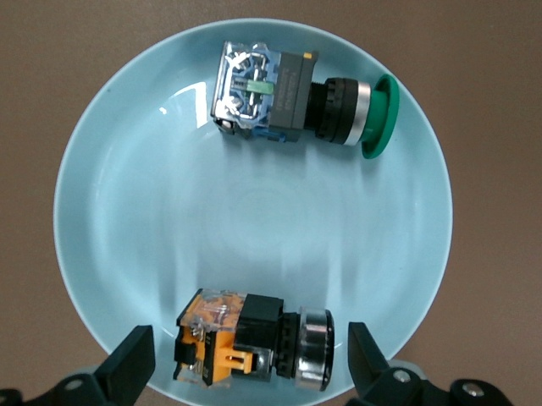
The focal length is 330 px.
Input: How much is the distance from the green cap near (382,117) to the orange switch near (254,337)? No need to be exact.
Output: approx. 111 mm
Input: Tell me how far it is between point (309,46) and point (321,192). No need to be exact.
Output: approx. 70 mm
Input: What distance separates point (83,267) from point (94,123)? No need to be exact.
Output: approx. 67 mm
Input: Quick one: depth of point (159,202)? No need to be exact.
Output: approx. 163 mm
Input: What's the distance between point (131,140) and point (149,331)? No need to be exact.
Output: approx. 90 mm
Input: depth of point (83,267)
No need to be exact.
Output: approx. 152 mm
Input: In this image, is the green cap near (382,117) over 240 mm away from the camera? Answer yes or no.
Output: no
